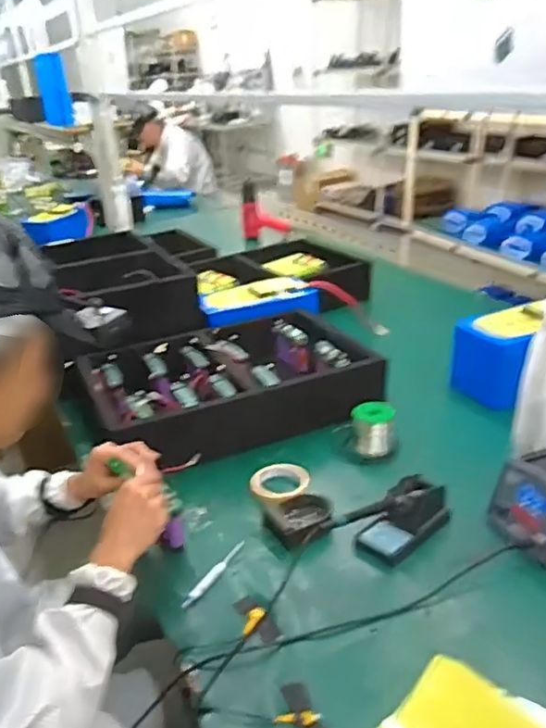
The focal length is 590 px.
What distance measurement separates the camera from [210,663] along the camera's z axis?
2.154 ft

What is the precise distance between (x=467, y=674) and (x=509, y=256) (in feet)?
5.720

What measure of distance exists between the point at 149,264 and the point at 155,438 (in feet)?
2.169

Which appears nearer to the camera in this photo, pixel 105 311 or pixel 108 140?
pixel 105 311

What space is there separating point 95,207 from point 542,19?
86.81 inches

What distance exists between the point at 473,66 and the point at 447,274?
166.4 cm

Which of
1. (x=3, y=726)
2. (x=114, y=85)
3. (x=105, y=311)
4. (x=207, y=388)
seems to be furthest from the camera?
(x=114, y=85)

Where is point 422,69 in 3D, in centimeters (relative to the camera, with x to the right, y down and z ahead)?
(21.5, -42.5, 91.4)

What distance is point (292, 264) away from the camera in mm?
1785

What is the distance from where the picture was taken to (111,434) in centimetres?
94.3

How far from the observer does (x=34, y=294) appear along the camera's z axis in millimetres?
617

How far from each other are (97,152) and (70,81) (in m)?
0.346

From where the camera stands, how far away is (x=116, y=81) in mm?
2129

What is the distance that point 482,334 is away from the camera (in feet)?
3.813

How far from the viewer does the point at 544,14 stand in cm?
74.1

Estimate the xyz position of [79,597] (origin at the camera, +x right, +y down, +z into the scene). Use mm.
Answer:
(-240, 289, 702)

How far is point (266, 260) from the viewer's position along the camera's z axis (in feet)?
5.937

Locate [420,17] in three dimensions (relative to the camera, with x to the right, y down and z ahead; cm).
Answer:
(21.1, -49.8, 91.5)

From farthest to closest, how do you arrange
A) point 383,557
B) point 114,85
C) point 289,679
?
point 114,85 → point 383,557 → point 289,679

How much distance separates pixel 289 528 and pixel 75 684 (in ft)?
1.158

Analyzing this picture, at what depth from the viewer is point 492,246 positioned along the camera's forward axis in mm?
2249

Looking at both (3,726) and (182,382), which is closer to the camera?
(3,726)

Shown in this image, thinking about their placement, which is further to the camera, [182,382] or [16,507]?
[182,382]
